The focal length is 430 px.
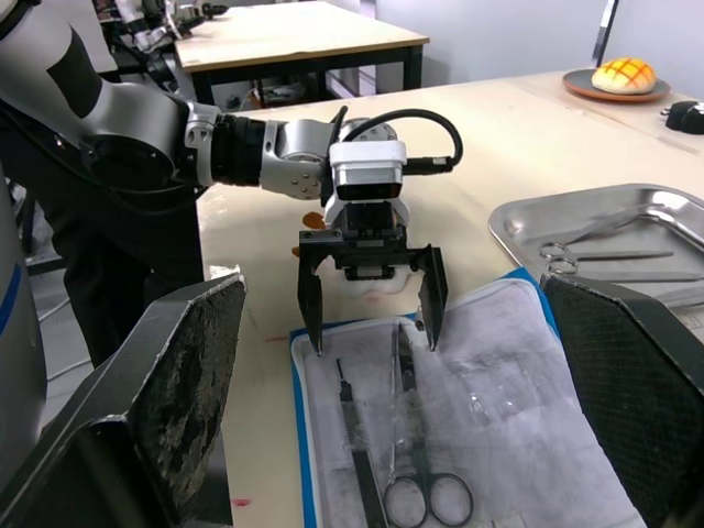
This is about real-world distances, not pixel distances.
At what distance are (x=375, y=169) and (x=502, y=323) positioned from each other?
0.137m

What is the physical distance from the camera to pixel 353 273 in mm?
329

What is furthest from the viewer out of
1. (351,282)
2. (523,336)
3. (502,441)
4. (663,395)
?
(351,282)

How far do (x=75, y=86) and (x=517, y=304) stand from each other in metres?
0.338

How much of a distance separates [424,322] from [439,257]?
0.046 m

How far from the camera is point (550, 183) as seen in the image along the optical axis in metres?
0.466

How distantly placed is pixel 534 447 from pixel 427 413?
59 millimetres

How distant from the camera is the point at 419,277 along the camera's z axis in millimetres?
352

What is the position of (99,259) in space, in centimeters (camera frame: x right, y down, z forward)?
(-49.1, -0.2, 83.0)

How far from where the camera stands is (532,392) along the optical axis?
0.254 m

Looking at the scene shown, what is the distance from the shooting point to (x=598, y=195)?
40.3 centimetres

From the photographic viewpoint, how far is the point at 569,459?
22.2 cm

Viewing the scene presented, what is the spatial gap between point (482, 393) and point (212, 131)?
273 millimetres

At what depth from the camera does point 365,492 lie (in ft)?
0.710

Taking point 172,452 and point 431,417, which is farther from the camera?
point 431,417

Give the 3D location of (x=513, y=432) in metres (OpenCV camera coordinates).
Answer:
(0.089, 0.095, 0.236)

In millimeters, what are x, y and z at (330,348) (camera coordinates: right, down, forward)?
(-15, 59, 292)

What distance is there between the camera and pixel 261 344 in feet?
0.993

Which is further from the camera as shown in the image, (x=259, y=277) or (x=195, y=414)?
(x=259, y=277)

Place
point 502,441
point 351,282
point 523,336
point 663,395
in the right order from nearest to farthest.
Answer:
point 663,395 → point 502,441 → point 523,336 → point 351,282

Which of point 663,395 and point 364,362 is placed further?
point 364,362

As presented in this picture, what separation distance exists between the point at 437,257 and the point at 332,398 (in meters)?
0.116

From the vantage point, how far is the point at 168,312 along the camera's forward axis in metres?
0.069
